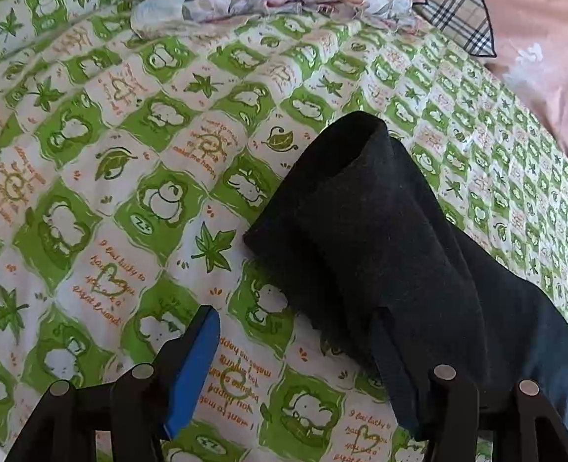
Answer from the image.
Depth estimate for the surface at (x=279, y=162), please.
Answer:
Relative to the camera, the surface at (x=279, y=162) sits at a depth of 19.6 cm.
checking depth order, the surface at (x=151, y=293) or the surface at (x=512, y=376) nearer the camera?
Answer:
Between the surface at (x=151, y=293) and the surface at (x=512, y=376), the one that comes first in depth is the surface at (x=151, y=293).
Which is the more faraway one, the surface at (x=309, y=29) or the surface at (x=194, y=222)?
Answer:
Looking at the surface at (x=309, y=29) and the surface at (x=194, y=222), the one further back is the surface at (x=309, y=29).
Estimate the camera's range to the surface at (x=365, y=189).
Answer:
The surface at (x=365, y=189) has a depth from the camera of 13.5 cm.
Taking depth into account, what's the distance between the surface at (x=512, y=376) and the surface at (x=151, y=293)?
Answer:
Measured point to point, the surface at (x=512, y=376) and the surface at (x=151, y=293) are 25.8 cm apart.
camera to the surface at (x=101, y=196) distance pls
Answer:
The surface at (x=101, y=196) lies at roughly 13.8 cm from the camera.
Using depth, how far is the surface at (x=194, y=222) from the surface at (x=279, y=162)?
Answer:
The distance separating the surface at (x=194, y=222) and the surface at (x=279, y=162) is roughly 7.3 cm.
